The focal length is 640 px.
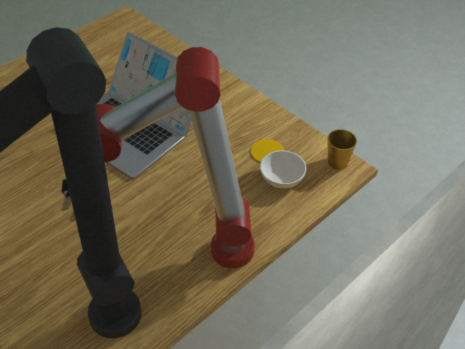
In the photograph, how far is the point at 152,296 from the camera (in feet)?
5.094

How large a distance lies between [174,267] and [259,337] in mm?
853

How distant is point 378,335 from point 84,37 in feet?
5.016

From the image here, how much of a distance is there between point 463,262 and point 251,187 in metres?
0.594

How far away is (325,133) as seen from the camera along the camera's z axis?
10.092 ft

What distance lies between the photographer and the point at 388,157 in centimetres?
297.0

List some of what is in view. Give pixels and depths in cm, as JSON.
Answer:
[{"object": "cup", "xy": [343, 142], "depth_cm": 184.5}, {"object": "bowl", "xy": [282, 169], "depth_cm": 183.5}]

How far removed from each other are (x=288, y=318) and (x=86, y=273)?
3.969 feet

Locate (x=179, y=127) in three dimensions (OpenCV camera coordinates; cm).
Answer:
(-16.0, -14.1, 192.1)

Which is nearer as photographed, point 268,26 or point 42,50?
point 42,50

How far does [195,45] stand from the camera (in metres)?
3.546

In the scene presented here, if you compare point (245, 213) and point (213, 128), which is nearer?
point (213, 128)

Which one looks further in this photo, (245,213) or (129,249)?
(129,249)

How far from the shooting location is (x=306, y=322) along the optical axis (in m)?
0.853

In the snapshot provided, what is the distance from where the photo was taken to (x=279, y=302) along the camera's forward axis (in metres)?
2.443

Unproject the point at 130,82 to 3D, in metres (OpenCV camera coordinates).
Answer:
(-0.320, -0.288, 2.001)

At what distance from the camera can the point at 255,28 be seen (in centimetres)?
365.8

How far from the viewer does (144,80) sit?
197.1cm
